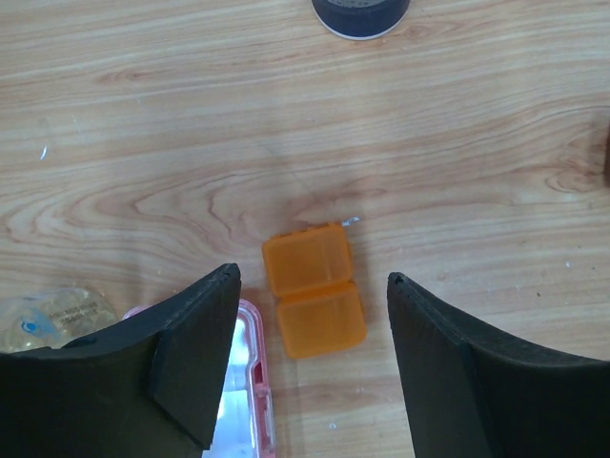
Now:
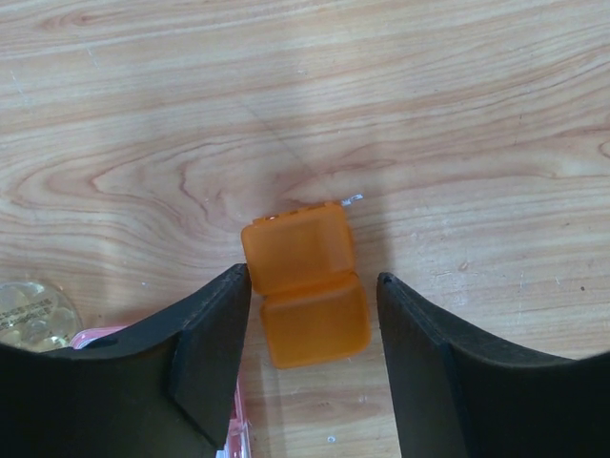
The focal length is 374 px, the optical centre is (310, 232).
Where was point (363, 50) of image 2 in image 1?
[359, 103]
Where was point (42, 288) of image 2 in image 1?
[87, 294]
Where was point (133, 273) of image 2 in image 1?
[166, 281]
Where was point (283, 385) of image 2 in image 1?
[293, 377]
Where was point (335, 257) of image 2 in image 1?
[337, 266]
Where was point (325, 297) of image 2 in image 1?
[329, 298]
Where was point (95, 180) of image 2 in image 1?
[137, 204]
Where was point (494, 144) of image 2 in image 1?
[463, 178]
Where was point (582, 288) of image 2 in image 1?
[538, 294]
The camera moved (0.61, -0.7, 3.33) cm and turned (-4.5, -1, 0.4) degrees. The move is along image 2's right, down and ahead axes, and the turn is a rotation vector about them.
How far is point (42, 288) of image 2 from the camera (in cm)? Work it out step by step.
In image 1: (87, 294)
Lens distortion: small
Without the rotation = (87, 294) rotated by (4.5, 1, -0.4) degrees = (98, 265)
Shift in x = 98 - 42 = 56 px
Pixels from centre = 98 - 310 = -212 px
Depth = (focal length * move right - pixels from centre * move ahead) / shift = (374 * 0.61 - (-212) * 3.33) / 56 = (228.14 - (-705.96)) / 56 = 934.1 / 56 = 16.7 cm
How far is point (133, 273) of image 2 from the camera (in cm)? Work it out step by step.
In image 1: (166, 281)
Lens distortion: small
Without the rotation = (166, 281) rotated by (4.5, 1, -0.4) degrees = (175, 252)
Shift in x = 175 - 133 = 42 px
Pixels from centre = 175 - 310 = -135 px
Depth = (focal length * move right - pixels from centre * move ahead) / shift = (374 * 0.61 - (-135) * 3.33) / 42 = (228.14 - (-449.55)) / 42 = 677.69 / 42 = 16.1 cm
